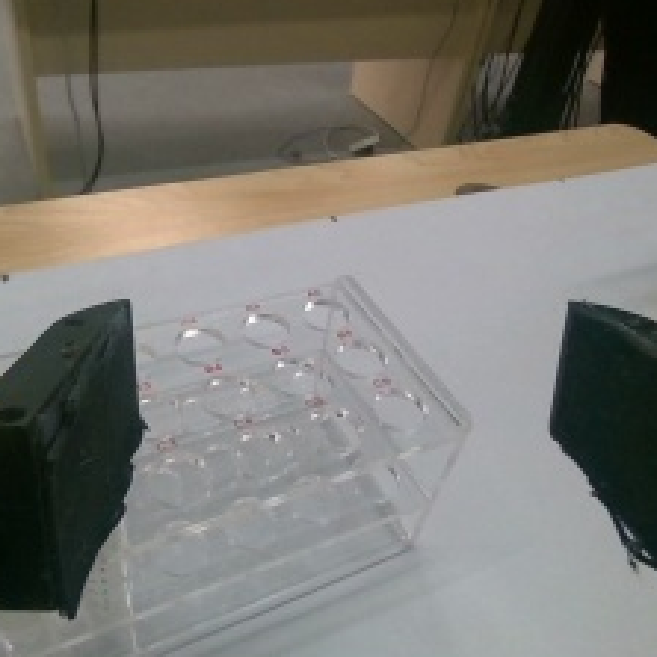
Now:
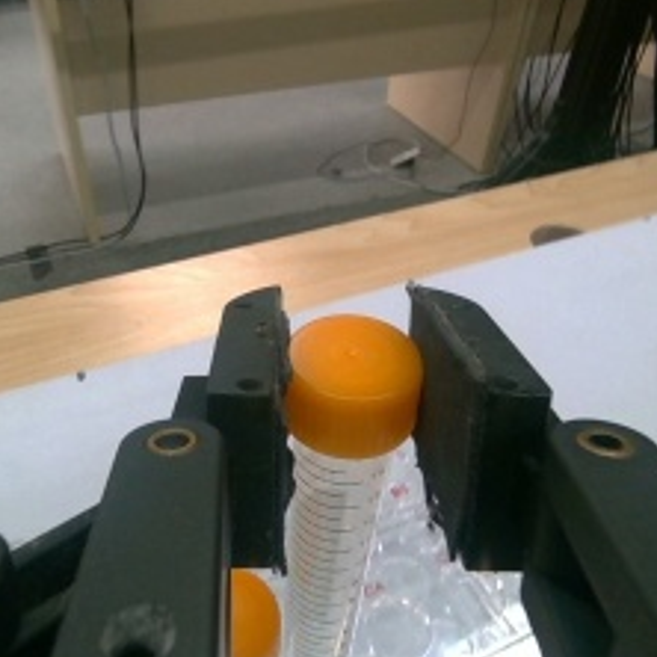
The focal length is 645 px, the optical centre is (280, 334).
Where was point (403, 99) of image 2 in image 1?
[366, 89]
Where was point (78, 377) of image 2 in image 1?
[2, 279]
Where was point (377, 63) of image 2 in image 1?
[340, 47]
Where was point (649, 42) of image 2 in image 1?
[597, 50]
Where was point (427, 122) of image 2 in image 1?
[387, 112]
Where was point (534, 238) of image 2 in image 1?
[457, 191]
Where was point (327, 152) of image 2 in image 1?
[288, 135]
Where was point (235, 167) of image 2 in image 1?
[195, 143]
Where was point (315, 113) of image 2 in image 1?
[279, 97]
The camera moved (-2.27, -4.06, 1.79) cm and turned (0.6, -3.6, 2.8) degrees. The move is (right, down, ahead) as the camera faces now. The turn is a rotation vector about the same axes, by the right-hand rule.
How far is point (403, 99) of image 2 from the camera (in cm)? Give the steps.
In image 1: (366, 89)
Lens distortion: small
With the camera's turn undone = (366, 89) rotated by (-0.6, 3.6, -2.8) degrees = (395, 89)
Parallax in y = 89 - 99 = -10 px
Pixels from centre = 89 - 334 = -245 px
Depth = (focal length · move down - pixels from centre · move ahead) / parallax = (645 · (-4.06) - (-245) · 1.79) / (-10) = (-2618.7 - (-438.55)) / (-10) = -2180.15 / (-10) = 218.0 cm
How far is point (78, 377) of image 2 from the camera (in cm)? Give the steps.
In image 1: (2, 279)
Lens distortion: small
With the camera's turn undone = (2, 279) rotated by (-0.6, 3.6, -2.8) degrees = (47, 299)
Parallax in y = 299 - 377 = -78 px
Pixels from centre = 299 - 334 = -35 px
Depth = (focal length · move down - pixels from centre · move ahead) / parallax = (645 · (-4.06) - (-35) · 1.79) / (-78) = (-2618.7 - (-62.65)) / (-78) = -2556.05 / (-78) = 32.8 cm
